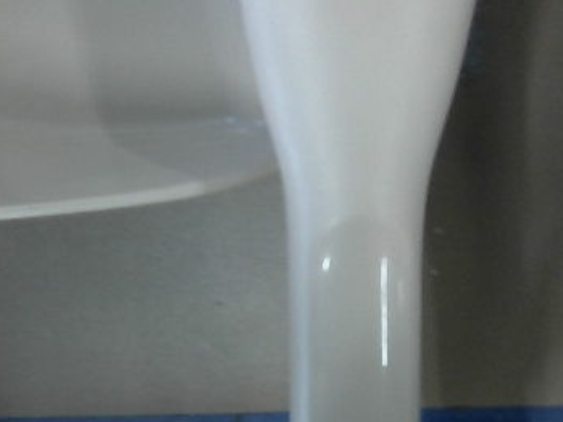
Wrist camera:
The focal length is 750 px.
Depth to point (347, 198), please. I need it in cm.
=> Somewhere near 11.8cm.
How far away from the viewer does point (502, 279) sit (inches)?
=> That's 6.8in.
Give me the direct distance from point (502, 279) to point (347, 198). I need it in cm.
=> Just about 7.1cm.
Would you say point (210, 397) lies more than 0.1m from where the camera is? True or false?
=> True
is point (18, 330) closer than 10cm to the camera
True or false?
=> False
